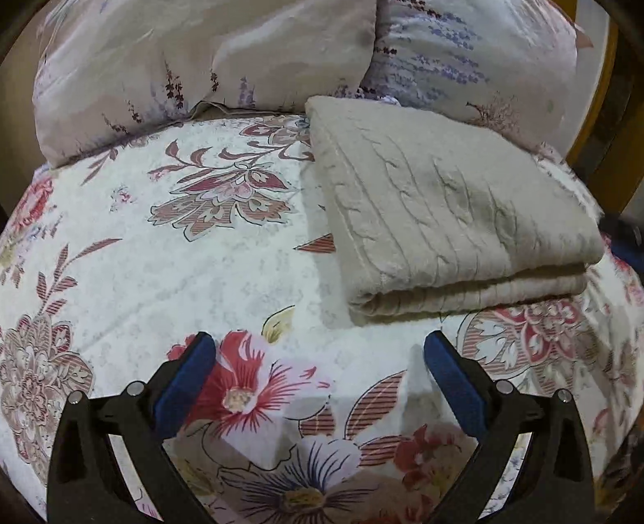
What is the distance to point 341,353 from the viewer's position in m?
0.117

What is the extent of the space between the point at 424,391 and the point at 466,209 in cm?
10.0

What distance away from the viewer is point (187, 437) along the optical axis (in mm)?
83

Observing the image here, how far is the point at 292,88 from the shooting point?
232 mm

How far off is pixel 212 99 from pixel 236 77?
0.043 metres

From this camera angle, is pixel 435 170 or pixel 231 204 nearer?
pixel 435 170

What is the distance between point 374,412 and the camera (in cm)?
10.0

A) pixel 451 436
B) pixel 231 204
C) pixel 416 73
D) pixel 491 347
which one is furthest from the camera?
pixel 416 73

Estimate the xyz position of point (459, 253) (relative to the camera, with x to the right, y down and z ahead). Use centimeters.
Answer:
(6.8, -0.5, 11.4)

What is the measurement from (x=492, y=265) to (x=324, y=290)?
0.098 meters

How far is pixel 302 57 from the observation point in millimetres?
201

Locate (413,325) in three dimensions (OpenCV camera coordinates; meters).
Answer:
(0.050, 0.034, 0.129)

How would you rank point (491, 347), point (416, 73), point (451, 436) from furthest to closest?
point (416, 73)
point (491, 347)
point (451, 436)

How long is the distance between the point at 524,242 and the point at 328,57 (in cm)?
25.2

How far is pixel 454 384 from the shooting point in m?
0.081

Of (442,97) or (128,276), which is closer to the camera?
(128,276)

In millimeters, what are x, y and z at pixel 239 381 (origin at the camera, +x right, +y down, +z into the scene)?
(-38, 55, 103)

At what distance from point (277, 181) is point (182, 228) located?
0.080 m

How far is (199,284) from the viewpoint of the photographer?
0.130 m

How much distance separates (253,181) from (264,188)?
13mm

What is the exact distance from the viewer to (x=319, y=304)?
0.132m

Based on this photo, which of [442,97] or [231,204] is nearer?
[231,204]

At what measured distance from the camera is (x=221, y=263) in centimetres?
14.0
